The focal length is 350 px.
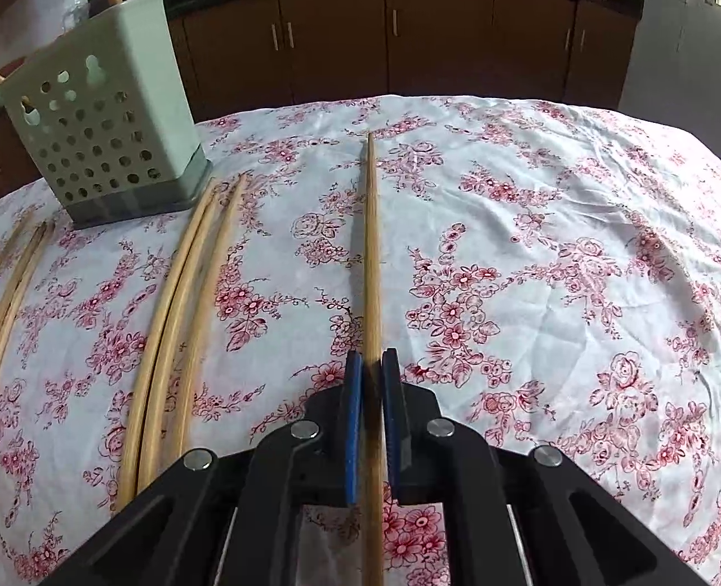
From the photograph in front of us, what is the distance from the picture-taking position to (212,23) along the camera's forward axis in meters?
0.899

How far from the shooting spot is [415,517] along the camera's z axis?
0.097 meters

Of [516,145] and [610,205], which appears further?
[516,145]

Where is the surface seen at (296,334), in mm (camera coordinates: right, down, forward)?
(-27, 18, 145)

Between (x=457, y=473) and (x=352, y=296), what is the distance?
102 millimetres

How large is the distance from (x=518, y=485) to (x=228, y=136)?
307 mm

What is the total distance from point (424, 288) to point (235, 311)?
0.087 m

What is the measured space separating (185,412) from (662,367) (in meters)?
0.211

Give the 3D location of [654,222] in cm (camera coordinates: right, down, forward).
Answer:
(20.7, -4.6, 17.6)

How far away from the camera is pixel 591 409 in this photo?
4.34 inches

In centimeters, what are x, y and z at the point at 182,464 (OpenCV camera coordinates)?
(-4.1, 4.0, 6.5)

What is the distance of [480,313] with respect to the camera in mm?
144

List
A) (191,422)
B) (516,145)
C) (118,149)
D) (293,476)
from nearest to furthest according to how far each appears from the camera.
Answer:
(293,476)
(191,422)
(118,149)
(516,145)

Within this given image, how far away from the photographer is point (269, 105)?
121.2 cm

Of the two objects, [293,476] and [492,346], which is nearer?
[293,476]

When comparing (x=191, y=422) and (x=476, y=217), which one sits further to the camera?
(x=476, y=217)

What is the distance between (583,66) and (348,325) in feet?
5.446

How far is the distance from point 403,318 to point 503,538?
0.105m

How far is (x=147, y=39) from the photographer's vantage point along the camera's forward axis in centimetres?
12.6

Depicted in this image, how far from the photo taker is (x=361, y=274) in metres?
0.163

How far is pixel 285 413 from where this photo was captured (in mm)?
123

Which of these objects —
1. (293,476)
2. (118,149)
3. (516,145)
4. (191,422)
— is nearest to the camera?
(293,476)

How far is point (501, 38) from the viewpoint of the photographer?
1.002 m
